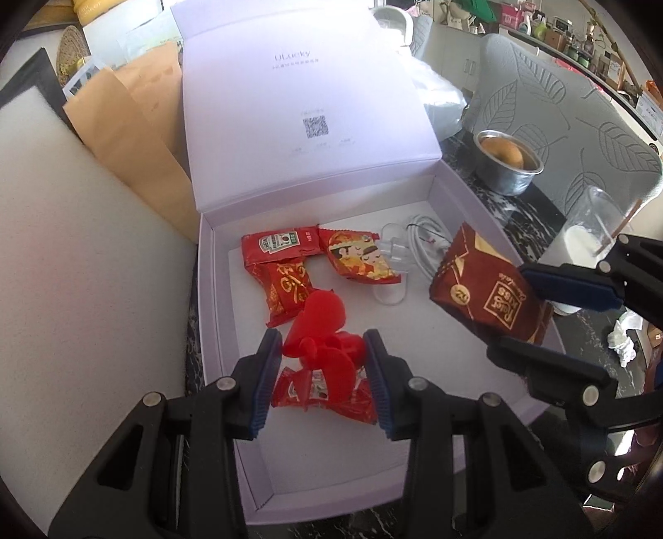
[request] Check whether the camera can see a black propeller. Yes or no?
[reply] no
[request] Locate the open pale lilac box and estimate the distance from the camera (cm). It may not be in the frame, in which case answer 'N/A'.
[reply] 460,207, 20.1 centimeters
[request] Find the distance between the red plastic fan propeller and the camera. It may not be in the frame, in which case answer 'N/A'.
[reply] 10.6 centimeters
